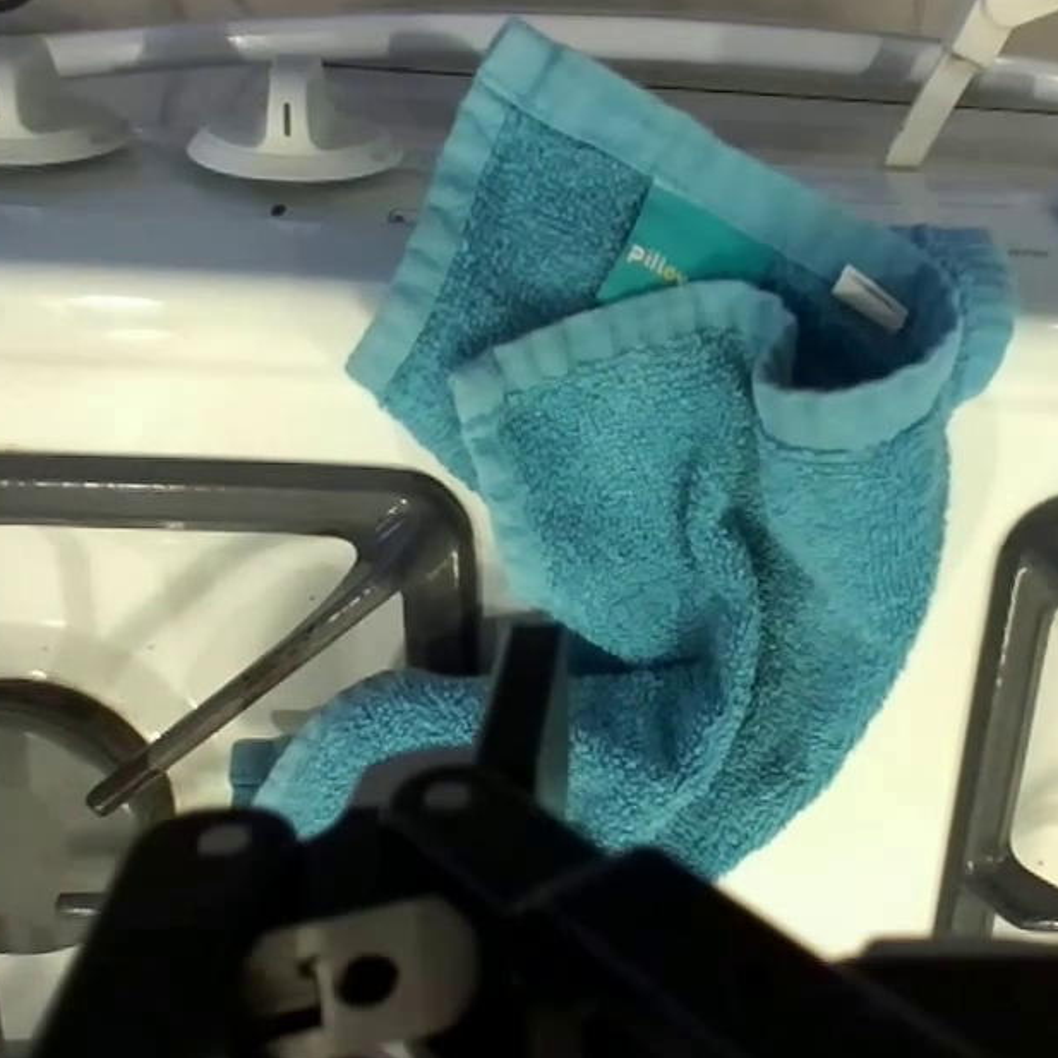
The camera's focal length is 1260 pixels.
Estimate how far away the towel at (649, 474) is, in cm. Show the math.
True span ≈ 13.7 cm
Edge pixels: (360, 344), (926, 600)
Apparent span = √((926 − 360)² + (600 − 344)²) = 621 px
Depth = focal length × true span / apparent span = 1260 × 13.7 / 621 = 27.8 cm
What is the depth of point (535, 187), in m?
0.27
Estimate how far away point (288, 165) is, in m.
0.33
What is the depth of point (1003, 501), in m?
0.33
